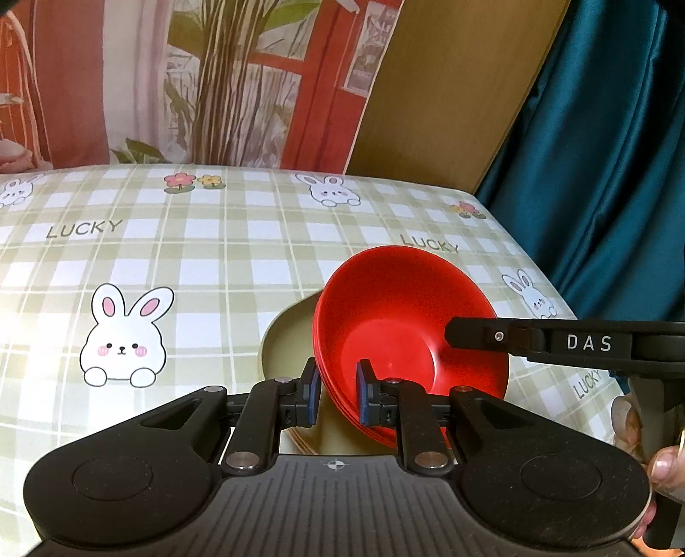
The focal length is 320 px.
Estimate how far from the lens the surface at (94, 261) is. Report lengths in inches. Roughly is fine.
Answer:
9 inches
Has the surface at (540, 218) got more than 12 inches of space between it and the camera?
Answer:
Yes
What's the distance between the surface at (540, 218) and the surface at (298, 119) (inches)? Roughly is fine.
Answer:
18 inches
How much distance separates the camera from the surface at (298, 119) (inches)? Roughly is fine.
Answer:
16 inches
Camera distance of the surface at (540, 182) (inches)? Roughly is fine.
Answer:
19 inches
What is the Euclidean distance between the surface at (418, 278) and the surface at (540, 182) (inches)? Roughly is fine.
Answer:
19 inches
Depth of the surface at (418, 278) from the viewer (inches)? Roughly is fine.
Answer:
7 inches
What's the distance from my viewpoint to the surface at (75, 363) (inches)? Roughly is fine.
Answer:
7 inches
